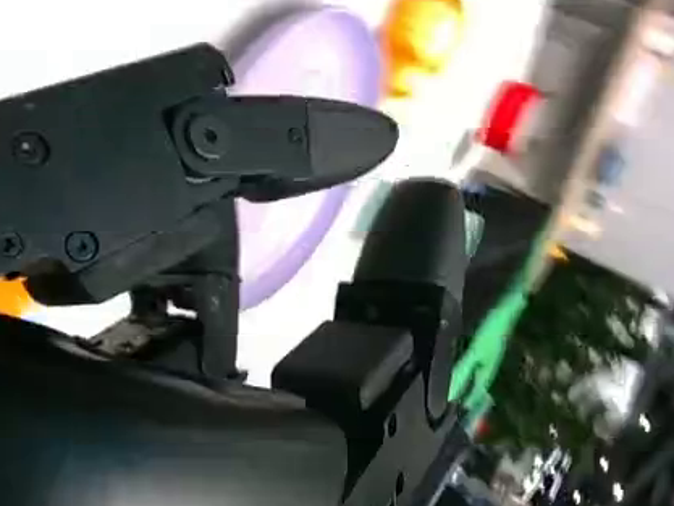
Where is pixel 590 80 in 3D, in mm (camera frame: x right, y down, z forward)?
(811, -553, 2024)

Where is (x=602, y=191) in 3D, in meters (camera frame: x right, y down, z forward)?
(0.981, -0.227, 2.326)

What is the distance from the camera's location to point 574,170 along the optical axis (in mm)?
1946

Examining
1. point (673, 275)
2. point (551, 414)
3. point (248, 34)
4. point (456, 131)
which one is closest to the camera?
point (248, 34)

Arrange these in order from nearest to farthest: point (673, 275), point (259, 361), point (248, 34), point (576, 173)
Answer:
point (248, 34)
point (259, 361)
point (576, 173)
point (673, 275)

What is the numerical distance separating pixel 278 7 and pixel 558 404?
12.918 feet

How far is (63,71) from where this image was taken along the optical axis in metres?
0.243

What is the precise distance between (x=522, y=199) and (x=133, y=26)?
111.1 centimetres

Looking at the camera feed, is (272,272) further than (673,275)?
No

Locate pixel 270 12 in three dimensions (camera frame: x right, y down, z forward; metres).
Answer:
(-0.035, -0.127, 0.341)

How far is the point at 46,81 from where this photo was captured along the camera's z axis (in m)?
0.238

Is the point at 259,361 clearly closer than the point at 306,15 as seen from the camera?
No

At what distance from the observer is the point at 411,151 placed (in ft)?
2.134

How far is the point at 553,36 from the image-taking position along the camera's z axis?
6.759ft

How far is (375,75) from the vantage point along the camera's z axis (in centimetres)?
43.3

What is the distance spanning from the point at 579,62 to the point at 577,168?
37.2 centimetres

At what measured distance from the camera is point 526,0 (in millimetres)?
778

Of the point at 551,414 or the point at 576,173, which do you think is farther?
the point at 551,414

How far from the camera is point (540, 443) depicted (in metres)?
3.968

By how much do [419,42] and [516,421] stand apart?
3.896 m

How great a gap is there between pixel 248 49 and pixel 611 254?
7.892 ft

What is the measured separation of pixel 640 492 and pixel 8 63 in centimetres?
503.5

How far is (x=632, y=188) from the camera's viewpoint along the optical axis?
7.405ft
